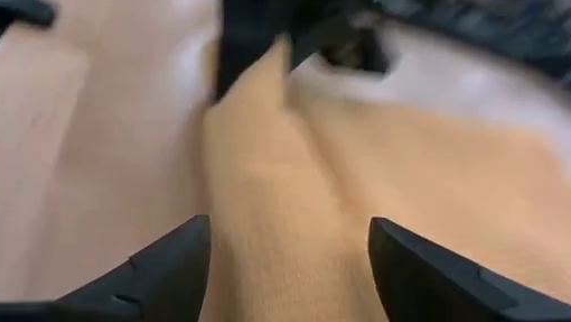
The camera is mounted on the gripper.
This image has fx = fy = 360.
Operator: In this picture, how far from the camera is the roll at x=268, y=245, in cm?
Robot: approx. 12.5 cm
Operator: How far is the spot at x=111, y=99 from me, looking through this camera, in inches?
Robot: approx. 7.0 in
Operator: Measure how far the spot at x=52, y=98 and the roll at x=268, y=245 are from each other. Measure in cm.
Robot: approx. 12.2 cm
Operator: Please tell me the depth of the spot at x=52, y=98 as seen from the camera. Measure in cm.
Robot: approx. 16.0 cm
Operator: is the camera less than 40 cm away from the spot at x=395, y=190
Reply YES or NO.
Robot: YES
